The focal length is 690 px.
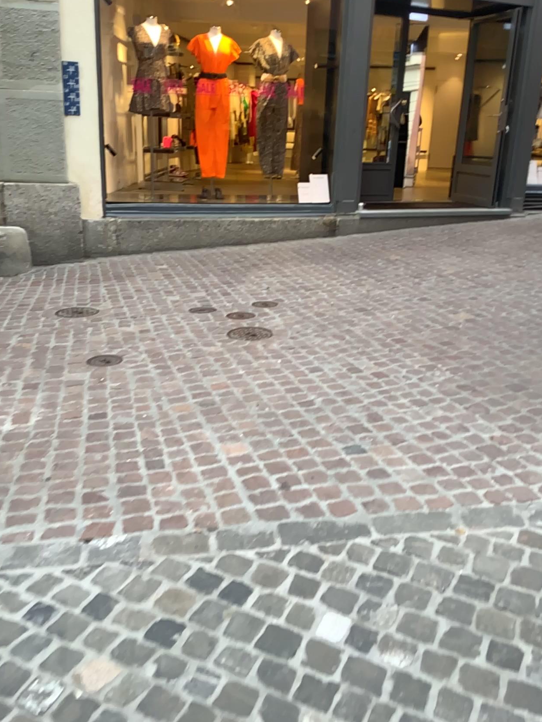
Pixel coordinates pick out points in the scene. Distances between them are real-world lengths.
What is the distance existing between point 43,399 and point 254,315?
1.76 meters

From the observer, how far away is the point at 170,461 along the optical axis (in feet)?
8.89

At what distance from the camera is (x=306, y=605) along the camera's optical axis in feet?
6.29

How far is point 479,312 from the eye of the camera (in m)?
4.64

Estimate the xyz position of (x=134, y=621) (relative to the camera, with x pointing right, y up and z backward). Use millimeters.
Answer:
(-366, -698, -1862)

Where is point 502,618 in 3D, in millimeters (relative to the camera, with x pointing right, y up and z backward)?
(627, -697, -1862)

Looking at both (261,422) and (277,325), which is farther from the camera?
(277,325)

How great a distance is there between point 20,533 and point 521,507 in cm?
168

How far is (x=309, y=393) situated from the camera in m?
3.35

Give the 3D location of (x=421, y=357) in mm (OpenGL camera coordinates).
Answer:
(832, 18, -3811)

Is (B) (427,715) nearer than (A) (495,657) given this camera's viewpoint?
Yes

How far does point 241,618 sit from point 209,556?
0.29 m

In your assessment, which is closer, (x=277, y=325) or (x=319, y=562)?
(x=319, y=562)

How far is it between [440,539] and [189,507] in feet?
2.78

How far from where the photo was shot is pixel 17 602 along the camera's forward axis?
1933mm

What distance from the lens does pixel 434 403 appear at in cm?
321

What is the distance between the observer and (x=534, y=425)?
2.96 metres

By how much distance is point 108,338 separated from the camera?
431 centimetres

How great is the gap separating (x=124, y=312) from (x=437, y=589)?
11.3 feet

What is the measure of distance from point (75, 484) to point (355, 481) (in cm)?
103

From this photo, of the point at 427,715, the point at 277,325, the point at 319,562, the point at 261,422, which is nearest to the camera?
the point at 427,715

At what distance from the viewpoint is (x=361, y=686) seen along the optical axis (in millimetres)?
1661

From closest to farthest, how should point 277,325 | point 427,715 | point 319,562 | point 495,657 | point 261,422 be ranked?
point 427,715, point 495,657, point 319,562, point 261,422, point 277,325
